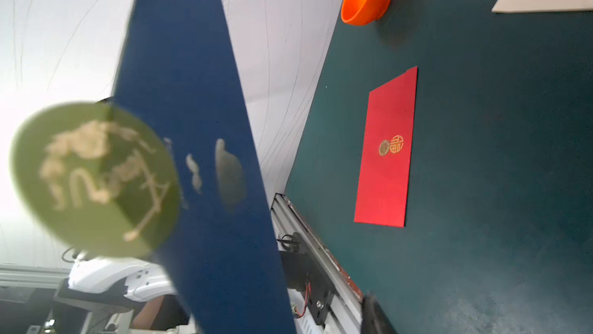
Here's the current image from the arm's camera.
Tell me how long the red envelope near <385, 165> is, end to end. Answer in inches. Round it.

~8 in

